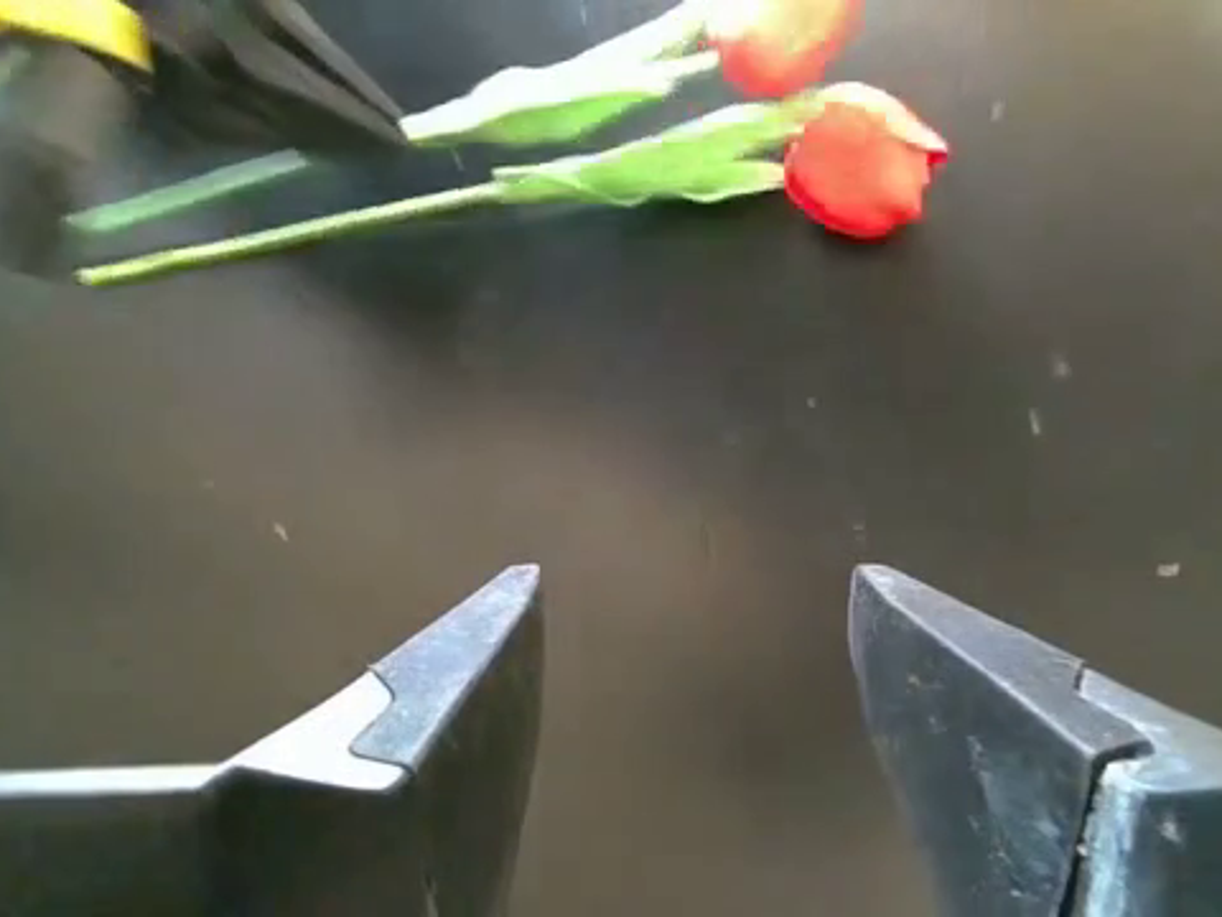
1. need width of the red tulip at (x=866, y=154)
4.4 centimeters
2. What is the depth value of the red tulip at (x=866, y=154)?
27.0 centimeters from the camera.
